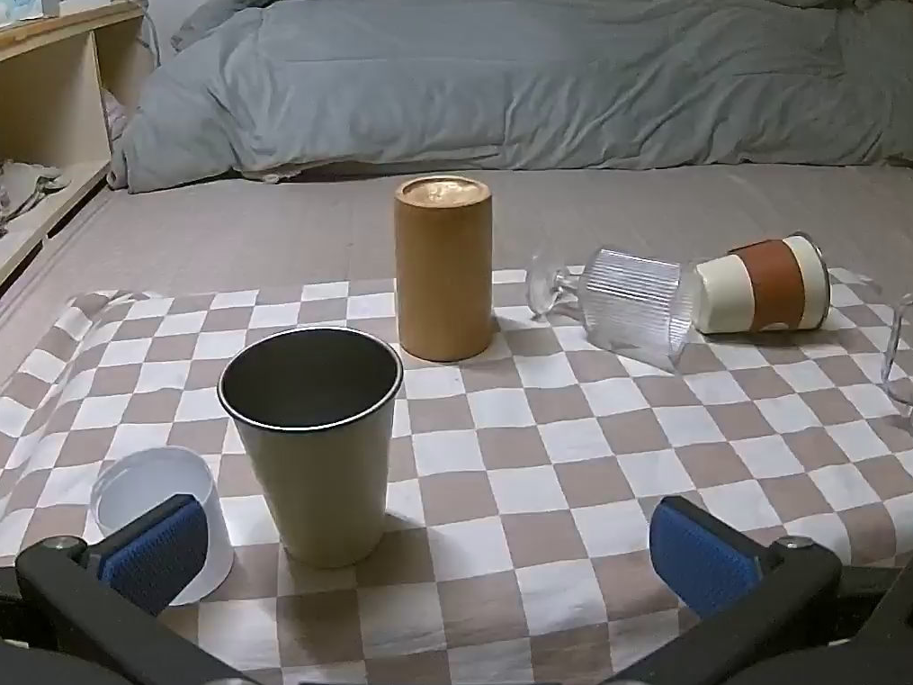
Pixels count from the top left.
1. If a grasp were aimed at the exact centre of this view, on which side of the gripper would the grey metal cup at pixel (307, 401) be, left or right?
left
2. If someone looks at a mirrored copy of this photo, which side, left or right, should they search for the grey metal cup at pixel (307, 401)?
right
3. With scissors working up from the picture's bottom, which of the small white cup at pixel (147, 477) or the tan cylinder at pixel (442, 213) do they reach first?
the small white cup
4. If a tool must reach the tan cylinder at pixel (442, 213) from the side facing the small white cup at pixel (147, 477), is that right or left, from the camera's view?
left
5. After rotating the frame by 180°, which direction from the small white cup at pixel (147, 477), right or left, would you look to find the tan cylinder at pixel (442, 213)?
left
